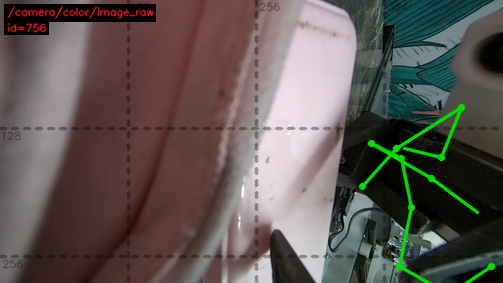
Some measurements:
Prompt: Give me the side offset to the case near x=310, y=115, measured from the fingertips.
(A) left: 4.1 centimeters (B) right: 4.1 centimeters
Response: B

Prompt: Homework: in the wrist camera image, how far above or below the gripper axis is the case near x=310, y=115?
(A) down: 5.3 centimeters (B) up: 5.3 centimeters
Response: B

